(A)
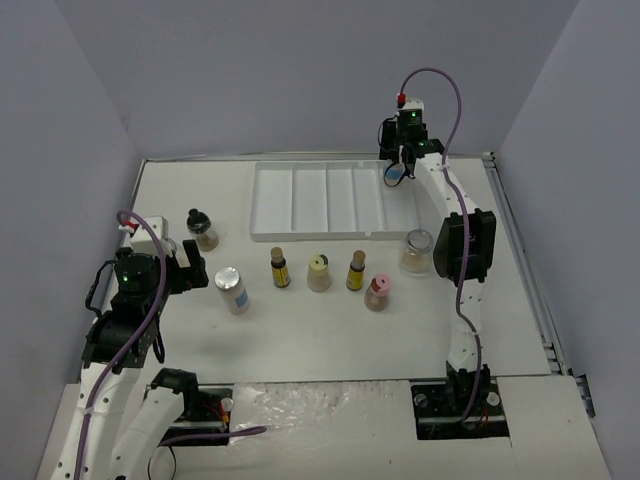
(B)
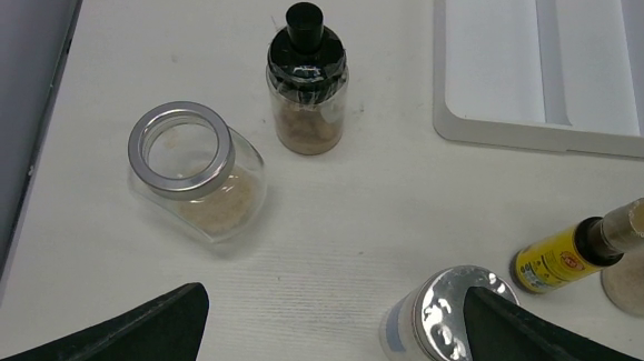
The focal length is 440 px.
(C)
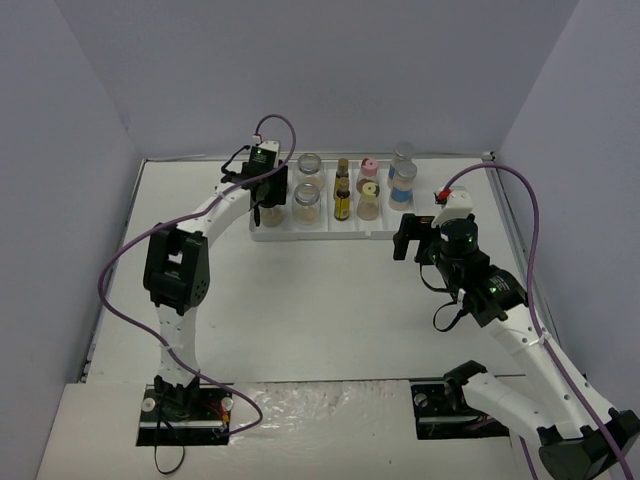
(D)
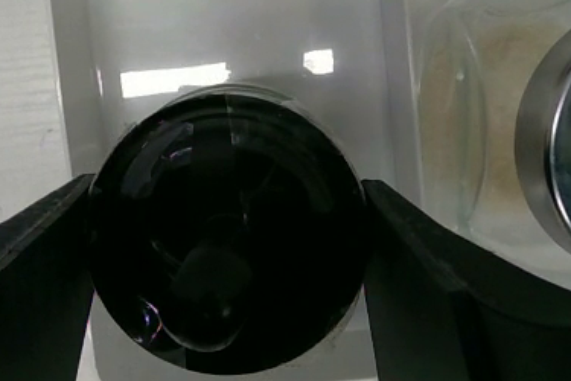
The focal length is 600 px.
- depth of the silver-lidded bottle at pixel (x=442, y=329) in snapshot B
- 227 millimetres
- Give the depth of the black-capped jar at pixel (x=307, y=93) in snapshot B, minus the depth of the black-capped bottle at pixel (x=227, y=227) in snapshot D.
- 199 millimetres
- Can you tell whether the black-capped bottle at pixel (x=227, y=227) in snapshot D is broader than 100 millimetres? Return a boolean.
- false
